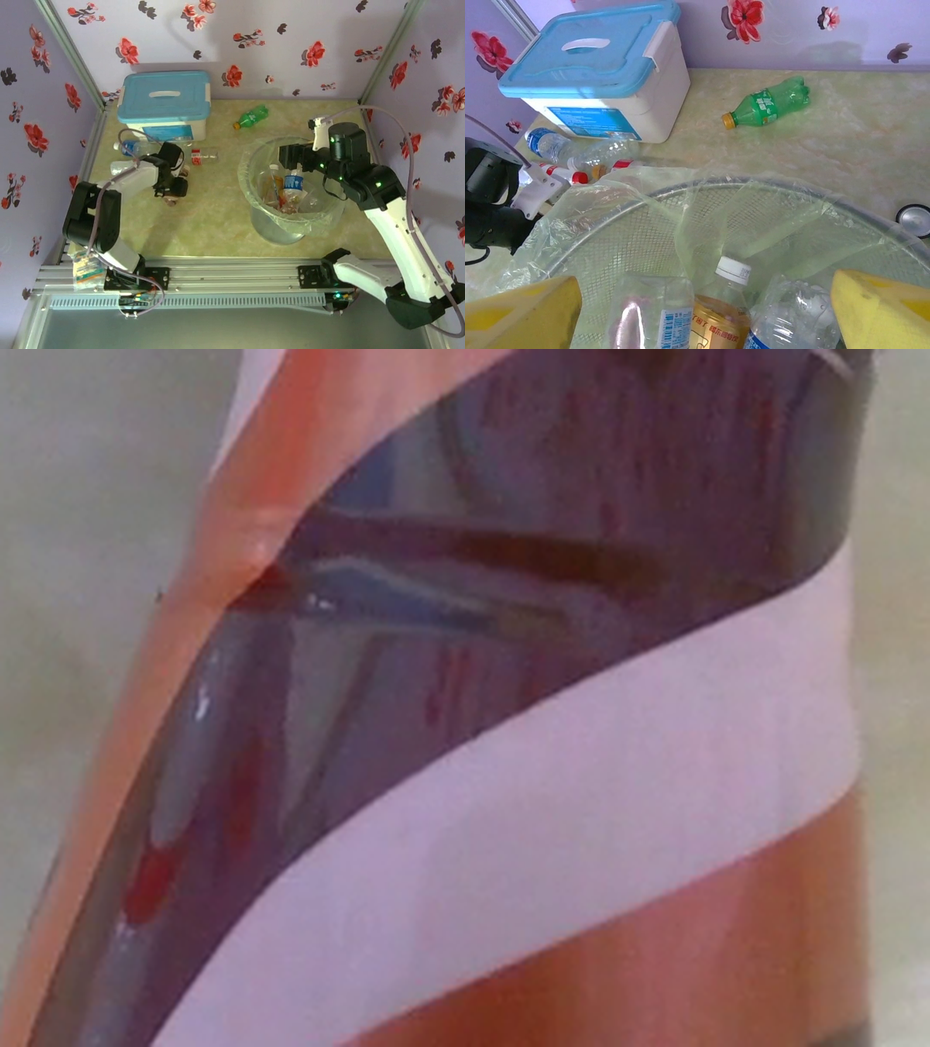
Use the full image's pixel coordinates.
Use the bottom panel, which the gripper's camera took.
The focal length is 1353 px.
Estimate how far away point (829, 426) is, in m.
0.065
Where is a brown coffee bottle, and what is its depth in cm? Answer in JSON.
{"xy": [436, 1006], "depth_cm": 5.9}
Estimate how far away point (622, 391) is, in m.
0.062
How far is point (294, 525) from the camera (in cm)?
6.4
